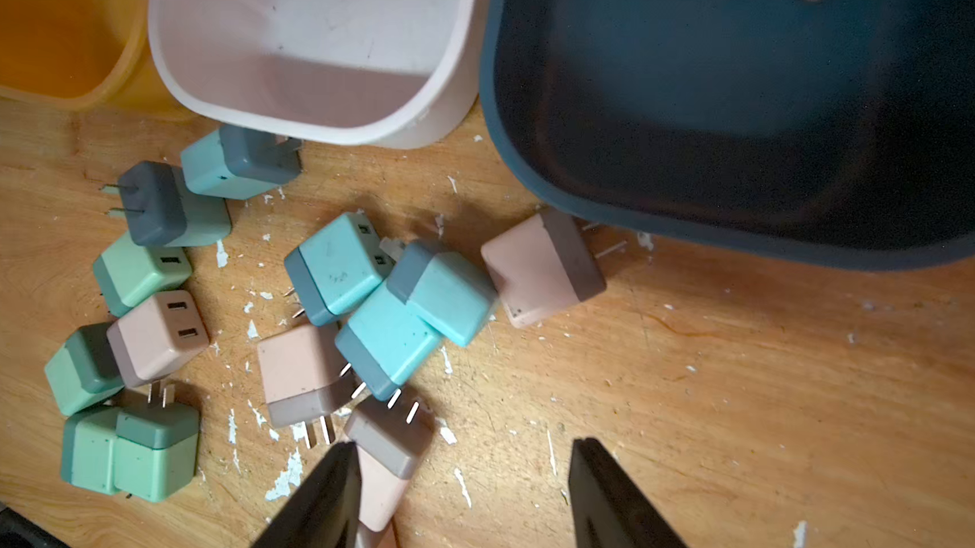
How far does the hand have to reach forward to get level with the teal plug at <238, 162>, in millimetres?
132 mm or so.
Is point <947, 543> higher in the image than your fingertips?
No.
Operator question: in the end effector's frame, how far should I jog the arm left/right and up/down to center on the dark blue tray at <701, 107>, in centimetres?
Move the gripper 10.7 cm right and 6.1 cm up.
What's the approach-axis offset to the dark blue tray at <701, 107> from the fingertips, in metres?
Around 0.121 m forward.
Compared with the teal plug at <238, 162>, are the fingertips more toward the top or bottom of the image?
The fingertips are closer to the bottom edge than the teal plug at <238, 162>.
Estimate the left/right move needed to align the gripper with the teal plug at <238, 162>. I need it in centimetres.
11.9 cm left, more or less.
